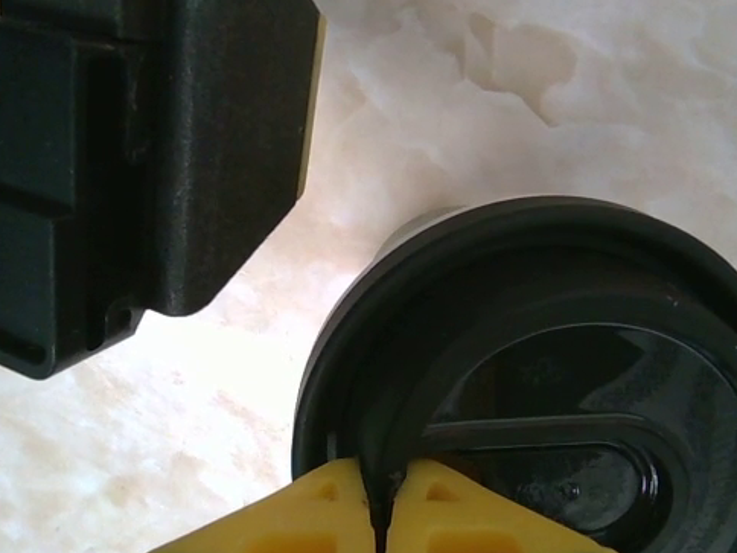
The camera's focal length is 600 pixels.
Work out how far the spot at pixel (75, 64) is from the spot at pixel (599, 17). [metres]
0.179 m
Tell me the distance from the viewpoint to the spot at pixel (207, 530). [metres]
0.071 m
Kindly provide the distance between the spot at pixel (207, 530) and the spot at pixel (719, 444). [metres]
0.082 m
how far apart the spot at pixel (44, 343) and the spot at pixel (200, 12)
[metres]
0.048 m
